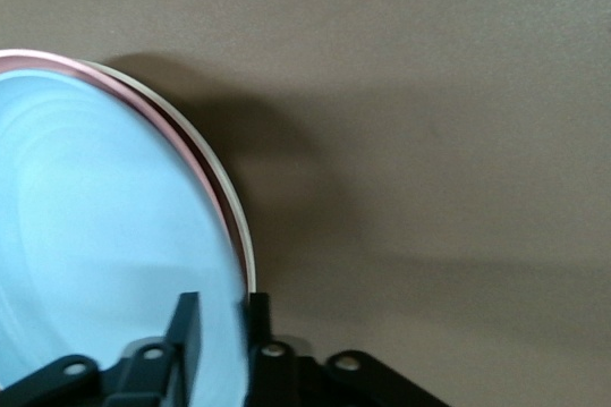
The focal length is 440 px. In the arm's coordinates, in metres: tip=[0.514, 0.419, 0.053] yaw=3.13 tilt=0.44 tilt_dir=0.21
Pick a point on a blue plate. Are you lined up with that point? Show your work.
Blue plate: pixel (78, 225)
Going straight down, the gripper lands at: (269, 265)
Error right in the image ~ -0.089 m
Error up in the image ~ 0.016 m
Image right, in the arm's axes = (cos(yaw), sin(yaw)) = (cos(3.13), sin(3.13)) = (-1.000, 0.012)
Image up, in the arm's axes = (-sin(yaw), cos(yaw)) = (-0.012, -1.000)
Move = error right * image right + error up * image up = -0.089 * (-1.000, 0.012) + 0.016 * (-0.012, -1.000) = (0.089, -0.017) m
New position = tip + move = (0.514, 0.419) + (0.089, -0.017) = (0.603, 0.402) m
Length of the move = sqrt(0.089**2 + (-0.017)**2) = 0.091 m
Lined up (within 0.02 m)? 0.091 >= 0.02, so no
